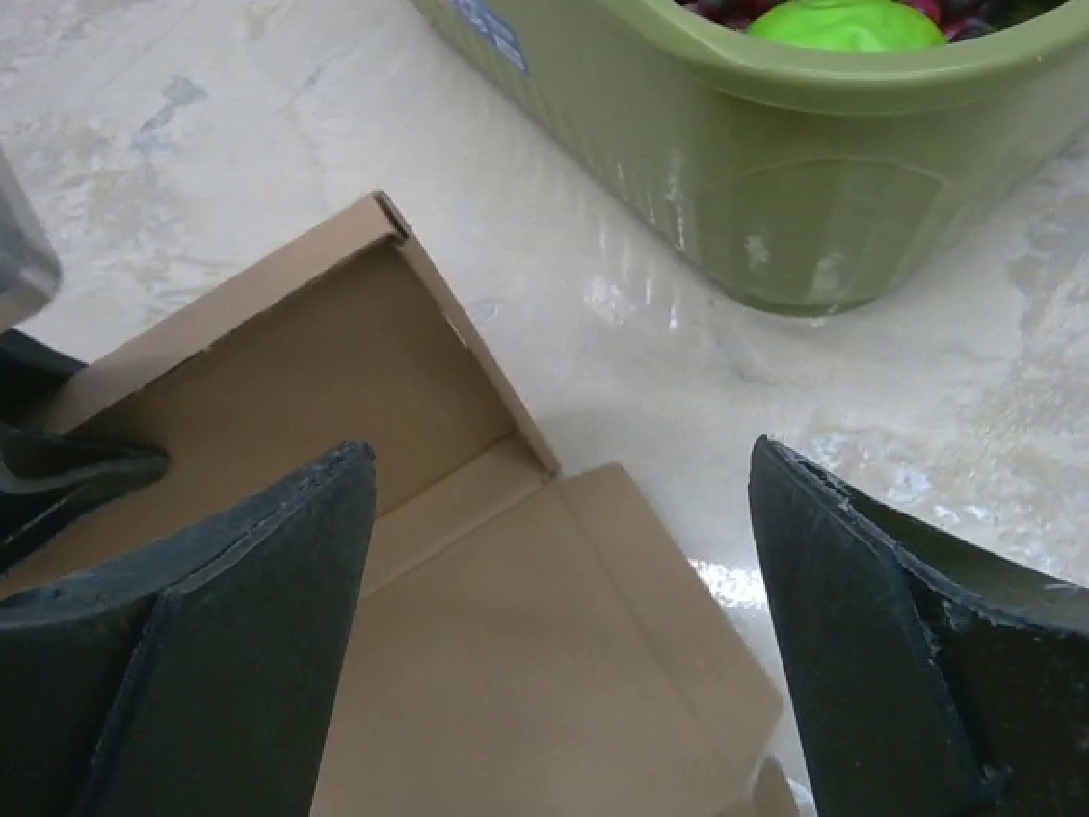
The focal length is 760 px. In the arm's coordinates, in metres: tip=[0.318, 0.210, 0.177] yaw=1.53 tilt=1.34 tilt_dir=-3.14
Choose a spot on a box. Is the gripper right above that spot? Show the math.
Box: pixel (544, 663)
Spot straight below the gripper: (642, 590)
Gap right in the picture ~ -0.036 m
Gap up in the picture ~ -0.024 m
Picture right, in the arm's axes = (cos(yaw), sin(yaw)) = (cos(1.53), sin(1.53)) = (0.041, 0.999)
Picture up, in the arm's axes = (-sin(yaw), cos(yaw)) = (-0.999, 0.041)
Move = gap right * picture right + gap up * picture up = -0.036 * (0.041, 0.999) + (-0.024) * (-0.999, 0.041) = (0.022, -0.037) m
Target = tip + move = (0.318, 0.210) + (0.022, -0.037) = (0.340, 0.173) m
Distance to move = sqrt(0.022**2 + (-0.037)**2) = 0.043 m
Lined up (within 0.02 m)? 0.043 >= 0.02, so no
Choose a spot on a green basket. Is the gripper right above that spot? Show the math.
Green basket: pixel (810, 172)
Spot straight below the gripper: (642, 590)
Gap right in the picture ~ 0.063 m
Gap up in the picture ~ 0.091 m
Picture right, in the arm's axes = (cos(yaw), sin(yaw)) = (cos(1.53), sin(1.53)) = (0.041, 0.999)
Picture up, in the arm's axes = (-sin(yaw), cos(yaw)) = (-0.999, 0.041)
Move = gap right * picture right + gap up * picture up = 0.063 * (0.041, 0.999) + 0.091 * (-0.999, 0.041) = (-0.088, 0.067) m
Target = tip + move = (0.318, 0.210) + (-0.088, 0.067) = (0.230, 0.277) m
Distance to move = sqrt((-0.088)**2 + 0.067**2) = 0.111 m
Lined up (within 0.02 m)? 0.111 >= 0.02, so no
